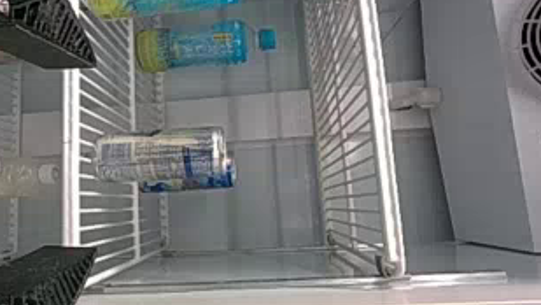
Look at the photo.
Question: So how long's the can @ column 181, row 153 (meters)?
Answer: Maybe 0.134 meters.

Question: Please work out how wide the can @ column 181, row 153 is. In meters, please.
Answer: 0.047 meters, roughly.

